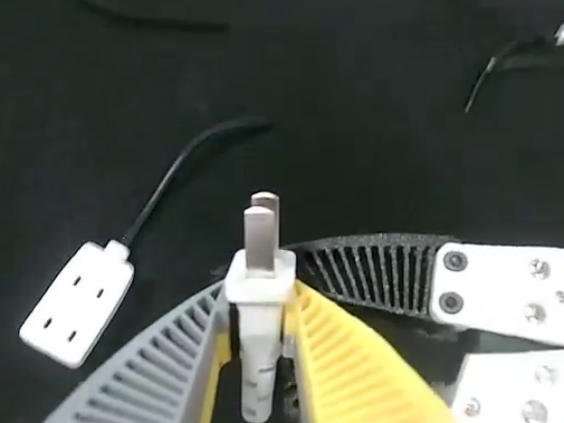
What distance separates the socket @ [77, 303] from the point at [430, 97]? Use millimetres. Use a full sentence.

Measured point to point, the socket @ [77, 303] and the point at [430, 97] are 264 millimeters apart.

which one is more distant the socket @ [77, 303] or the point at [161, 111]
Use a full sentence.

Of the socket @ [77, 303] and the point at [161, 111], the one with the larger depth is the point at [161, 111].

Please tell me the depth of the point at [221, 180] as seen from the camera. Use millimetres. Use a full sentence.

The estimated depth of the point at [221, 180] from the camera is 293 millimeters.

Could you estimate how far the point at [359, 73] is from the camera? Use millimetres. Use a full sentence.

Seen from the camera, the point at [359, 73] lies at a depth of 348 millimeters.

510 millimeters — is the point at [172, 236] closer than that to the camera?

yes

